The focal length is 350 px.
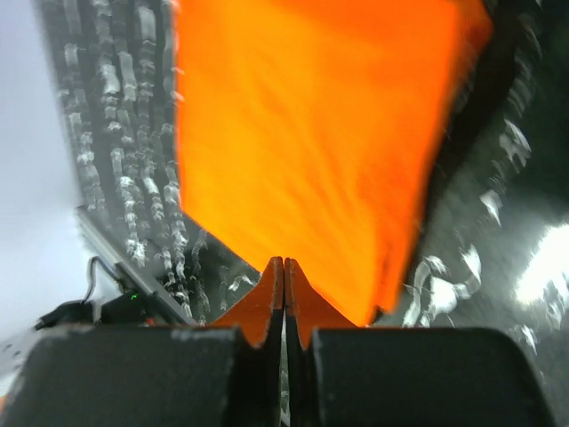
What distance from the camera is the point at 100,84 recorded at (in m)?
0.459

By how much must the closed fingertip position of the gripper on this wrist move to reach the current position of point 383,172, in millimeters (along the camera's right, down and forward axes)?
(49, -42, 24)

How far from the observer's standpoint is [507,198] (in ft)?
0.546

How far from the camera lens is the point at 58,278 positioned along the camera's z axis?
2.666 ft

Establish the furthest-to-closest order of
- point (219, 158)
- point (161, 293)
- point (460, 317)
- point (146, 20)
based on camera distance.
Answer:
point (161, 293), point (146, 20), point (219, 158), point (460, 317)

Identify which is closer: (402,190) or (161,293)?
(402,190)

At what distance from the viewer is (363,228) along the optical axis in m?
0.196

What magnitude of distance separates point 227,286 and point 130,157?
22.6cm

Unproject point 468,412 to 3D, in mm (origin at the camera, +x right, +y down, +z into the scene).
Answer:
(15, 17, 29)

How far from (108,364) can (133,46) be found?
415 millimetres

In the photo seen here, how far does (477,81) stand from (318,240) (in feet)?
0.401

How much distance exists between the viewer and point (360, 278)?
211mm

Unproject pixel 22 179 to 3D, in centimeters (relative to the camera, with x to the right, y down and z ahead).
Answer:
(-51.2, -7.3, 66.4)

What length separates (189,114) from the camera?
0.280m

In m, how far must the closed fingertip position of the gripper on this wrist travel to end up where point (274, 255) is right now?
0.113

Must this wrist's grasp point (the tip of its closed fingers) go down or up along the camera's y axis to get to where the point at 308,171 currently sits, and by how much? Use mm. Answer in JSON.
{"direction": "up", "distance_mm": 47}

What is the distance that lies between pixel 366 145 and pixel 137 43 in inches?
12.12

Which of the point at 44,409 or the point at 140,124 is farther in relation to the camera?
the point at 140,124

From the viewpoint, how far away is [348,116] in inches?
6.90

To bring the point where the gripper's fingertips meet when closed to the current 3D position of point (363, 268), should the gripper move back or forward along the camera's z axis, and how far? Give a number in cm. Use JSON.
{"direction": "forward", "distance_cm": 5.7}

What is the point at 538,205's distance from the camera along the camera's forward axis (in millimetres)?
158

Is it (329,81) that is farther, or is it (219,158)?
(219,158)

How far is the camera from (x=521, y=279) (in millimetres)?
173

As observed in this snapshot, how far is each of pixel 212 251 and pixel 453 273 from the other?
26.2cm

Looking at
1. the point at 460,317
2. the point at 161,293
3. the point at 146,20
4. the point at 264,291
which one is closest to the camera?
the point at 264,291

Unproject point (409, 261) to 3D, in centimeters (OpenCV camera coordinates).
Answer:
(7.5, 2.7, 21.6)

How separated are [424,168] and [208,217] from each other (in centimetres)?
20.2
